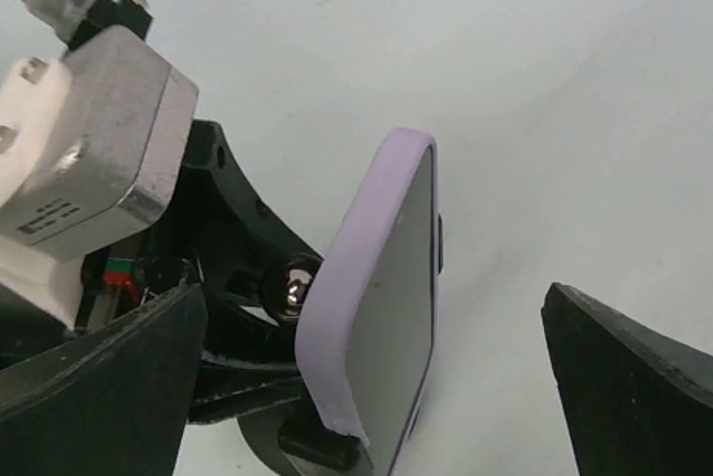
How big is the sideways gap from the hand to the lavender case at (365, 338), and which way? left: 2 millimeters
